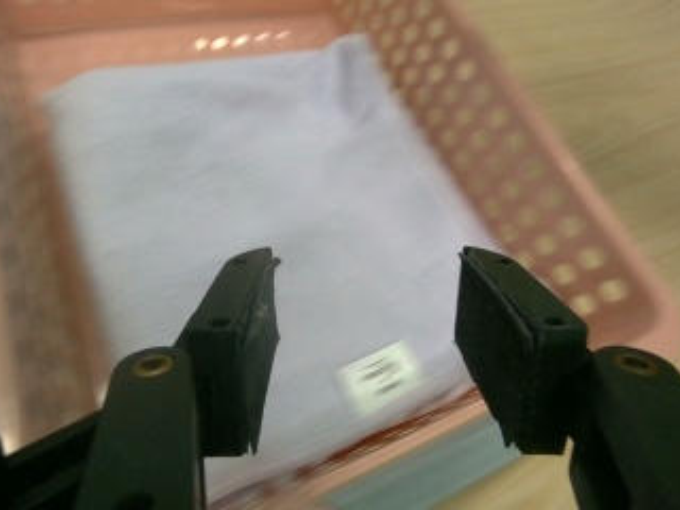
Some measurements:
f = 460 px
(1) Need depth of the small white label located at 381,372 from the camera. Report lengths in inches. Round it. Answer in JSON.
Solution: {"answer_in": 8}
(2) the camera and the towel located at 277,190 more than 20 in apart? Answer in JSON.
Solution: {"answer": false}
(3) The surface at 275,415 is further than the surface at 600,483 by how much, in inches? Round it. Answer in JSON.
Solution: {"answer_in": 4}
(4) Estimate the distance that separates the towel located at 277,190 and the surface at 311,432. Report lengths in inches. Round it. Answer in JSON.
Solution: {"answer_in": 4}
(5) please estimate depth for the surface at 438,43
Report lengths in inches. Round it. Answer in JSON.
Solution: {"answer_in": 9}
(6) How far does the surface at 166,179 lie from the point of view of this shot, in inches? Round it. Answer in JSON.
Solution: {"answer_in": 8}
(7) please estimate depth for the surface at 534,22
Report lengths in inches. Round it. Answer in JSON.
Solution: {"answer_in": 16}
